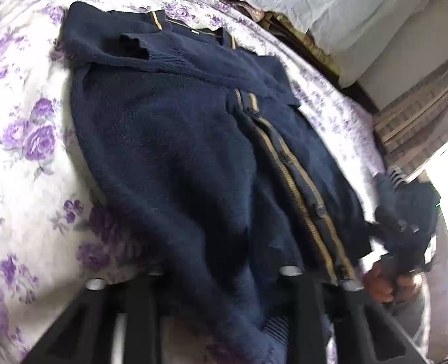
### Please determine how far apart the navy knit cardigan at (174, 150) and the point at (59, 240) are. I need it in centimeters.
They're about 8.6 centimeters apart.

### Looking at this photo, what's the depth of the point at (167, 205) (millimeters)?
109 millimeters.

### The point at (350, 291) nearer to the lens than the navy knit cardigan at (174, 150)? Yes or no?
yes

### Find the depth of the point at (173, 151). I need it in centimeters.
12.5 centimeters, roughly.

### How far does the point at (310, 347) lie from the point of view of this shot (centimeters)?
Close to 4.0 centimeters.

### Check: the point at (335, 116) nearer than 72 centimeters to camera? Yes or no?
yes

